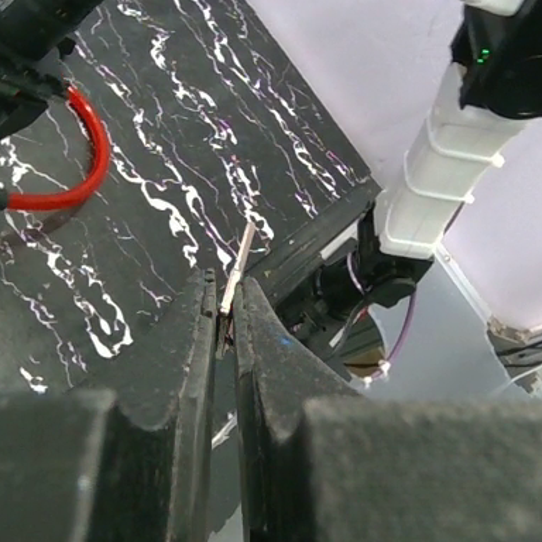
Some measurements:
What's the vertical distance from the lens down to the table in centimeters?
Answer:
The camera is at 45.7 cm.
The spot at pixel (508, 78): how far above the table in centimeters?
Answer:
Its height is 33.8 cm.
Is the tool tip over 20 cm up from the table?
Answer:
Yes.
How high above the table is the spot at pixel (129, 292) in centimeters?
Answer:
It's 0.0 cm up.
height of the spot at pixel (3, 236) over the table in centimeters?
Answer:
It's 0.0 cm up.
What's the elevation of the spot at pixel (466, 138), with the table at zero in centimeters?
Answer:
It's 27.7 cm up.
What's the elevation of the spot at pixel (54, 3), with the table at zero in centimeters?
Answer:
It's 19.4 cm up.
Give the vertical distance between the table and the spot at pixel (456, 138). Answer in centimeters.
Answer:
Its height is 27.2 cm.
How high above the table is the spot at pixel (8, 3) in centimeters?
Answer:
It's 17.7 cm up.
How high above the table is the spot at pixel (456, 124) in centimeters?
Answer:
It's 28.1 cm up.
